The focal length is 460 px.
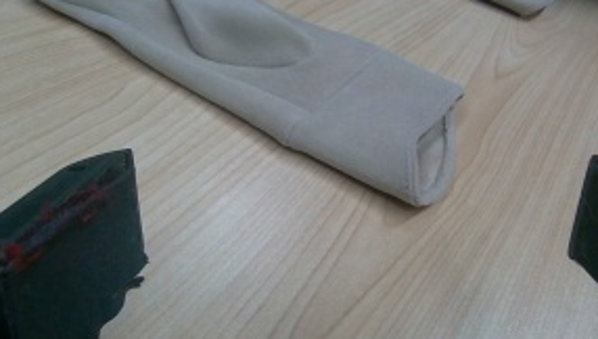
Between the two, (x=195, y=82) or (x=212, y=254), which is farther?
(x=195, y=82)

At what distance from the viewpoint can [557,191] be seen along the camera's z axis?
0.18 metres

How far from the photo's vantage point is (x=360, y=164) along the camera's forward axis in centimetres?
17.4

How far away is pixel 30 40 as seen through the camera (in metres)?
0.22

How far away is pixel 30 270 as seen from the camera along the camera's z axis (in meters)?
0.06

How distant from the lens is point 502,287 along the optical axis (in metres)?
0.15

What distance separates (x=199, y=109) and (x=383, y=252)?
0.10m

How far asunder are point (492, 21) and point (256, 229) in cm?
22.3

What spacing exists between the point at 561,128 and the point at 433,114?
69 mm

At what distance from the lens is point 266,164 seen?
0.18m

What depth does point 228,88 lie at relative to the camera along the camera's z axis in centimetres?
20.3

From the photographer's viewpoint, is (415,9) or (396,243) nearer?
(396,243)

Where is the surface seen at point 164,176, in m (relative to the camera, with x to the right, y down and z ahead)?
(-0.050, 0.003, 0.169)

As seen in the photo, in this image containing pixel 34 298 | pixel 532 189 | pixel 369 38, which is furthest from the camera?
pixel 369 38

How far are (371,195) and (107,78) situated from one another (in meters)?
0.13

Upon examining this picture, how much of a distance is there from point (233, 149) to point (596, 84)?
20.4 cm

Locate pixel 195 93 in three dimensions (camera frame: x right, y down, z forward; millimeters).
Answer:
(-47, -35, 206)

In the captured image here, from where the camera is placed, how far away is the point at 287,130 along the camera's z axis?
0.19m

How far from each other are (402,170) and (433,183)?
1.7 centimetres

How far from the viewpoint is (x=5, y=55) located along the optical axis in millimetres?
213

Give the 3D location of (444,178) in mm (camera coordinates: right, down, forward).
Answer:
(58, 4, 179)

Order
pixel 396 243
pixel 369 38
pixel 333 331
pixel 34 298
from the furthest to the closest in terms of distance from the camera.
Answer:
pixel 369 38 → pixel 396 243 → pixel 333 331 → pixel 34 298

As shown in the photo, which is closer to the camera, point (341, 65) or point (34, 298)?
point (34, 298)
